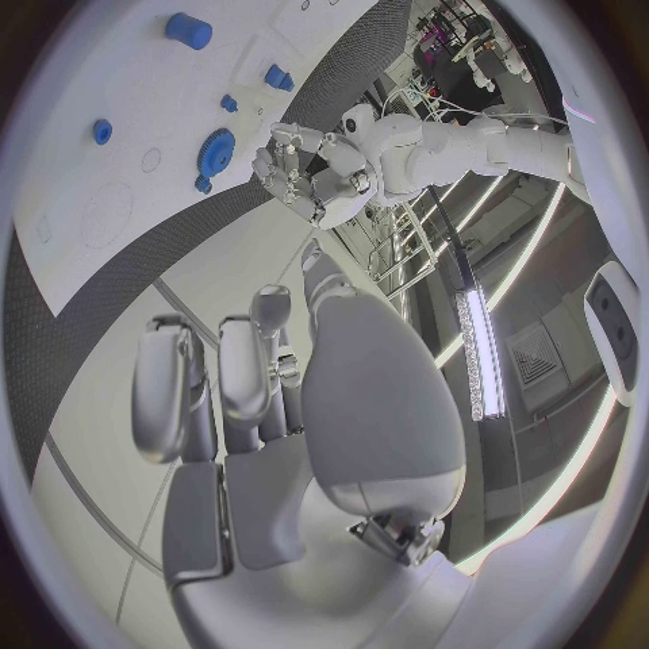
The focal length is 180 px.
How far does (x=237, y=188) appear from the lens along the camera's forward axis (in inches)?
13.18

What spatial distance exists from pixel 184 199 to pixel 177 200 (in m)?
0.013

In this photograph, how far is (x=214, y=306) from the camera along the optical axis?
0.975 meters

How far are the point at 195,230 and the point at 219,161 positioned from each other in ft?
0.503

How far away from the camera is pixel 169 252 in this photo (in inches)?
10.07

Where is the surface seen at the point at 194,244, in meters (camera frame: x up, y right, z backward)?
(0.139, -0.269, -0.327)

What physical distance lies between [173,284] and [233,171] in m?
0.894

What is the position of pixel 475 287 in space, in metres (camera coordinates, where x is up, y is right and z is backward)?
(0.102, 0.546, -0.488)

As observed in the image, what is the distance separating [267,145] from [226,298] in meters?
0.831

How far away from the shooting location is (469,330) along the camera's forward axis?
47.8cm

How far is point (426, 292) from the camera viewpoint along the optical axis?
2283 millimetres

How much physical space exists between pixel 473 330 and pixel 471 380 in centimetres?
13.6

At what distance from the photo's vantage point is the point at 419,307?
7.368ft

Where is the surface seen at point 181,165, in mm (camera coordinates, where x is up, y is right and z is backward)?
(158, -169, -156)

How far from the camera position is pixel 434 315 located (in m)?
2.002

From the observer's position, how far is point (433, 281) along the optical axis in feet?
7.500

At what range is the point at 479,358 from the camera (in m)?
0.432

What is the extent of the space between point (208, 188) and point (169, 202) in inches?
2.34
